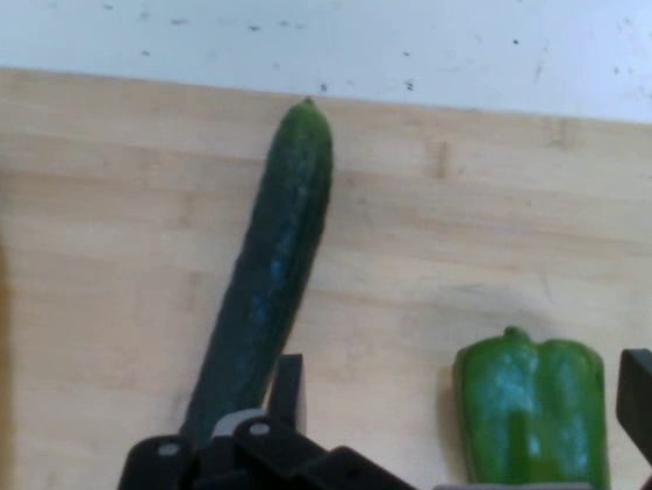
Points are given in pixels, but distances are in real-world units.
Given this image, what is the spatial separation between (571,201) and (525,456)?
0.510 feet

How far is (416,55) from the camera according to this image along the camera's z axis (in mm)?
427

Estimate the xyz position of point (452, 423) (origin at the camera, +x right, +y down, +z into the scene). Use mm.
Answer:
(63, 89, 352)

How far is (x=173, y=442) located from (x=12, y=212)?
13.84 inches

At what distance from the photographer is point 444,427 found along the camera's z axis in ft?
1.156

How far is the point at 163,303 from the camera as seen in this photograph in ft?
1.295

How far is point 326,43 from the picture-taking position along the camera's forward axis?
0.443m

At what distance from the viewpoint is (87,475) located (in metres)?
0.372

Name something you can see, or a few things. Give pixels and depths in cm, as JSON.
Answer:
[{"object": "cucumber", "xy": [266, 289], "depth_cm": 34.8}, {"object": "green bell pepper", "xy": [532, 410], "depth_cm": 28.8}]

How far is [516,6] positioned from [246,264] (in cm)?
21.9

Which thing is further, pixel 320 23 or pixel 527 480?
pixel 320 23

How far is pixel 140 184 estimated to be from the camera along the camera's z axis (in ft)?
1.388

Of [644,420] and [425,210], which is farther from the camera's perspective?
[425,210]

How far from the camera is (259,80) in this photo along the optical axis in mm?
443

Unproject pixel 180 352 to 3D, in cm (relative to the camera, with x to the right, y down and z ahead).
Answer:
(-7.9, 5.9, 38.4)

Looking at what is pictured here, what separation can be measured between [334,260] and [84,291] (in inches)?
5.71

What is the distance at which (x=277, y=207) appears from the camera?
1.175ft

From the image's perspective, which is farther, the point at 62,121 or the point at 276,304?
the point at 62,121
